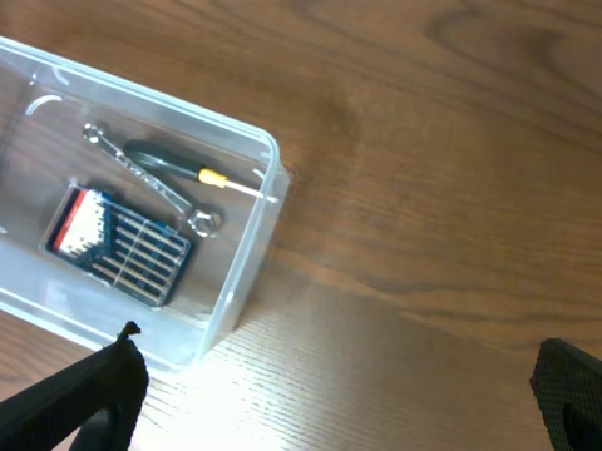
<question>Give the depth of the spot at pixel (167,424) relative to the camera. Tell me briefly.</question>
<answer>Estimated at 0.384 metres.</answer>
<question>Which one is less deep in the scene, the spot at pixel (84,350) or the spot at pixel (583,35)? Tell me briefly.</question>
<answer>The spot at pixel (583,35), I think.</answer>
<question>How much further from the camera does the spot at pixel (164,391) appear to be than the spot at pixel (116,396)? Tell me briefly.</question>
<answer>Roughly 0.297 metres farther from the camera.</answer>
